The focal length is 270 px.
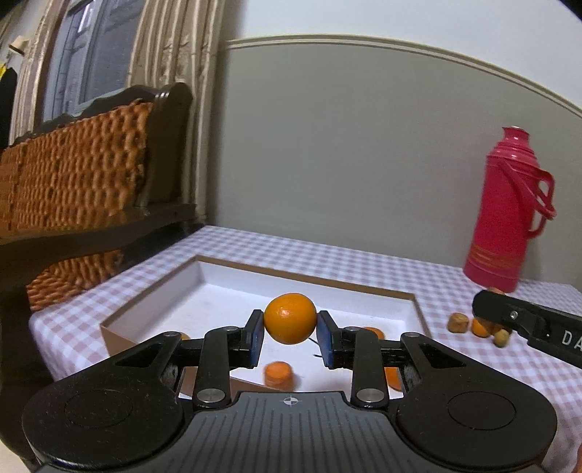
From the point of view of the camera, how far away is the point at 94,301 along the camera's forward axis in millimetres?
312

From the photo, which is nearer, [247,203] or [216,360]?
[216,360]

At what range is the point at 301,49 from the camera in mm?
566

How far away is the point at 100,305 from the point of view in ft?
1.007

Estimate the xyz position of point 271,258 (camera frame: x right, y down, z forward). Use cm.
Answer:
(-3.8, 1.6, 54.8)

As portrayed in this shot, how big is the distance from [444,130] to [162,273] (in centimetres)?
68.6

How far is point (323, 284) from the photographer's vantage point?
1.202 feet

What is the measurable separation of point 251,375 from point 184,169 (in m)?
0.609

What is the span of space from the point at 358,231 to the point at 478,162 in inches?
14.44

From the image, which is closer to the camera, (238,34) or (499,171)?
(499,171)

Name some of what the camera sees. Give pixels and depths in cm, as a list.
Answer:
- wicker chair [83,175]: 59.9 cm
- shallow white box [225,297]: 37.7 cm

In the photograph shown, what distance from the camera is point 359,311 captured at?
0.363 metres

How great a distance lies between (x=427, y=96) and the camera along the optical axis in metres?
0.522

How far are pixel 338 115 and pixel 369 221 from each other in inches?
10.83

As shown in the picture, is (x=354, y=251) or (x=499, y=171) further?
(x=354, y=251)

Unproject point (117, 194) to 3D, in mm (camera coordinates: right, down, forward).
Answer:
(-425, -137, 561)

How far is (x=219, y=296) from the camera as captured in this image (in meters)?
0.375

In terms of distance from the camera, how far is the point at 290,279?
37.3cm
